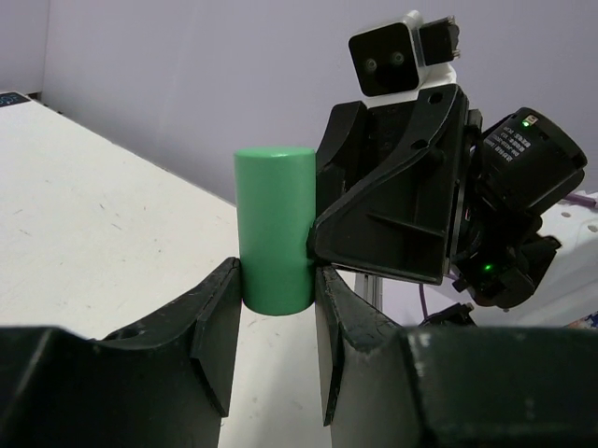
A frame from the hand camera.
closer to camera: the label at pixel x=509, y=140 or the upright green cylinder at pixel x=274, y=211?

The upright green cylinder, I think.

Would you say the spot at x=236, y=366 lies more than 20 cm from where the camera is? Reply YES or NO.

YES

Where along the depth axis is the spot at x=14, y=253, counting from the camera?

Around 40.2 cm.

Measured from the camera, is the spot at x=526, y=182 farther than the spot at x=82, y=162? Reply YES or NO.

NO

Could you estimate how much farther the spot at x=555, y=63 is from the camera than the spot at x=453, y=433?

My estimate is 48.6 cm.

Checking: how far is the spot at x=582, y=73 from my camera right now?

The depth is 51.5 cm.

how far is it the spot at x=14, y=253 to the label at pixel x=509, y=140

Close to 48.8 cm.

